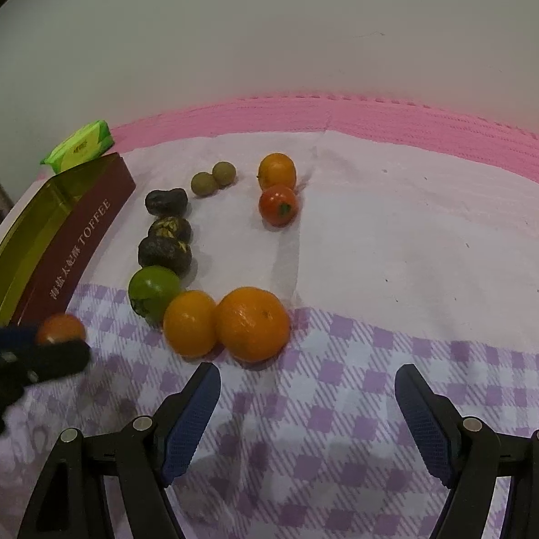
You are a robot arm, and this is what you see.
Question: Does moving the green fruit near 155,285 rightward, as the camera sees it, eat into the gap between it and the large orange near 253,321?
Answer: yes

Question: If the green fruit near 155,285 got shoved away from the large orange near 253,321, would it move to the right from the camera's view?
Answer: no

